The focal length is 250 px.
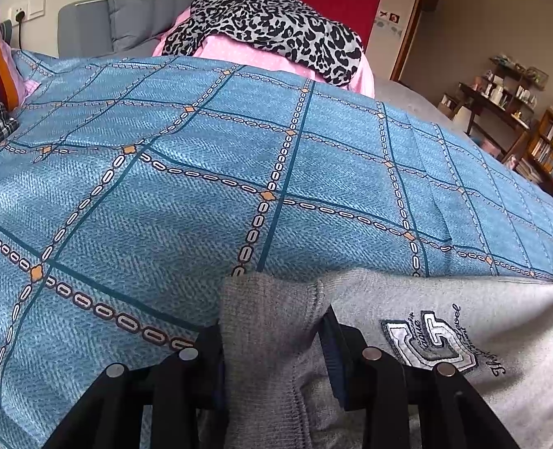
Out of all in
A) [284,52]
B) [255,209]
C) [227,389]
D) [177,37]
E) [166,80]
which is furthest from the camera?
[177,37]

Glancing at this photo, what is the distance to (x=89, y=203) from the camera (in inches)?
5.85

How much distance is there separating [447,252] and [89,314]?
28.5 centimetres

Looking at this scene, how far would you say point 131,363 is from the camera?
9.4 cm

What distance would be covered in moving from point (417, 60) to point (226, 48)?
494.4cm

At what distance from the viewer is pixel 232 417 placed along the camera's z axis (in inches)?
2.59

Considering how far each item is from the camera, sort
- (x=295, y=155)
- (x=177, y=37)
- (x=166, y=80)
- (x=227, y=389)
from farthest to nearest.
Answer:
1. (x=177, y=37)
2. (x=166, y=80)
3. (x=295, y=155)
4. (x=227, y=389)

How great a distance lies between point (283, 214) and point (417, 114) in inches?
62.01

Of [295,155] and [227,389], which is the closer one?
[227,389]

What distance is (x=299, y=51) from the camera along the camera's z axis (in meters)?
0.624

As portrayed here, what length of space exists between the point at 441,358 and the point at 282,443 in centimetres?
10.5

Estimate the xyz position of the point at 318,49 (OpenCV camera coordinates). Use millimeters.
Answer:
(124, -533, 623)

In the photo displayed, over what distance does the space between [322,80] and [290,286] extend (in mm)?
757

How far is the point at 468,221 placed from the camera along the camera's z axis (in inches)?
9.69

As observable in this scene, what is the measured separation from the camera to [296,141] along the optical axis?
0.904 feet

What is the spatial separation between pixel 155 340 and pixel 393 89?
2233mm

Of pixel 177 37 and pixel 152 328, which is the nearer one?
pixel 152 328

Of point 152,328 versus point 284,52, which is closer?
point 152,328

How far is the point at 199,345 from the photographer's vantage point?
81 mm

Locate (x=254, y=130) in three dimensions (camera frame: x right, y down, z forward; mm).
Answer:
(-25, -108, 275)

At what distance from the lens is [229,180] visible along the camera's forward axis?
20.1 centimetres

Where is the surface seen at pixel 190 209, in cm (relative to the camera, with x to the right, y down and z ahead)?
(-6.0, -1.1, 17.0)

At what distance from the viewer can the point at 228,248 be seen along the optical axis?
0.154 metres
